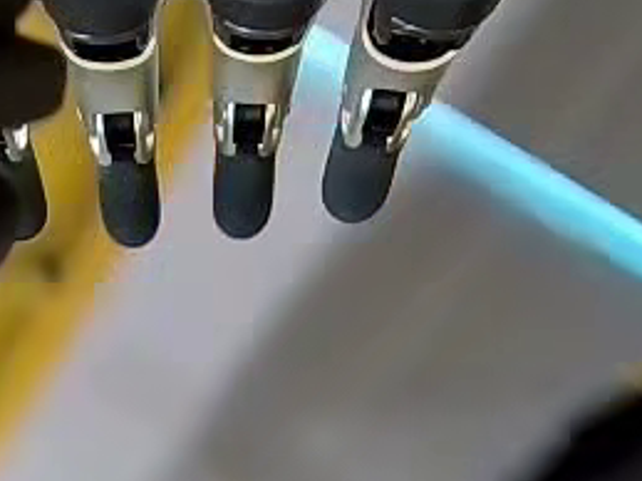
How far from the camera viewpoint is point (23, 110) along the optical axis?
0.198 ft

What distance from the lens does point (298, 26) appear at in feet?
0.465

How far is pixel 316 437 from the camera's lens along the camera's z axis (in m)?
0.927

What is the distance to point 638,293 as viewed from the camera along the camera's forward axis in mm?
913

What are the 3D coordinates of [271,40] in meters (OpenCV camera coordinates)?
(-0.009, -0.035, 0.145)

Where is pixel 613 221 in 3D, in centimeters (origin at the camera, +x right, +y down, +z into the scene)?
(31.2, -1.5, 91.4)

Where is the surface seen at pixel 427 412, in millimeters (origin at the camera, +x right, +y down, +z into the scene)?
(125, 203, 923)

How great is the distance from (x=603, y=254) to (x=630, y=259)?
0.091 ft

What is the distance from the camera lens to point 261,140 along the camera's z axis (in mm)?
170

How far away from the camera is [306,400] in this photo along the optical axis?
930 mm

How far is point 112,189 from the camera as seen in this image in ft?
0.592

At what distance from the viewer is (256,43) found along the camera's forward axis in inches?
5.71

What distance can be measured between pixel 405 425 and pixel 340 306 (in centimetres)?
16.0

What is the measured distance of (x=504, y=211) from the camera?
929mm
